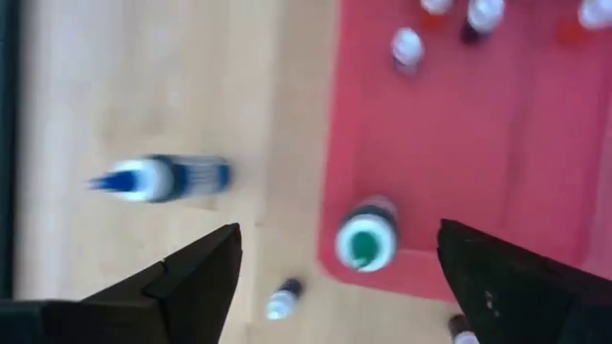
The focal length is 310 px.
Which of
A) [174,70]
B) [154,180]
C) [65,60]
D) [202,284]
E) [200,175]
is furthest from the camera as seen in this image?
[65,60]

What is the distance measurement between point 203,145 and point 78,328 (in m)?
0.26

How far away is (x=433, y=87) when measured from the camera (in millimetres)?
231

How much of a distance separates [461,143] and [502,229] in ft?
0.23

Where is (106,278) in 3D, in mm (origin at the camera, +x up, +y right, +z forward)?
(-111, -216, 328)

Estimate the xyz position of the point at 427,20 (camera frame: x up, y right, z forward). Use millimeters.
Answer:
(115, 89, 229)

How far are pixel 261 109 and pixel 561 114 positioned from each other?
0.22 metres

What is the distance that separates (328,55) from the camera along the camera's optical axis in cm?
25.2

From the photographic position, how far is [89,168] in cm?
32.7

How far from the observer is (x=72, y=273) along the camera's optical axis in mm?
342

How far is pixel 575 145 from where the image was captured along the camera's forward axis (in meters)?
0.21

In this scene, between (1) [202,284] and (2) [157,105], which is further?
(2) [157,105]

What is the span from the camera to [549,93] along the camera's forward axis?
0.690ft

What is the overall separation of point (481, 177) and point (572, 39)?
107 mm

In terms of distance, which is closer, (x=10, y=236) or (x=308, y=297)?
(x=308, y=297)

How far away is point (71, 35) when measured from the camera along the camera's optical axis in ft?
1.06

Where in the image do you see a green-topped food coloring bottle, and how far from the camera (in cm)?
(364, 242), 15.4 cm

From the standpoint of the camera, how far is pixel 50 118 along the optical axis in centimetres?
33.9
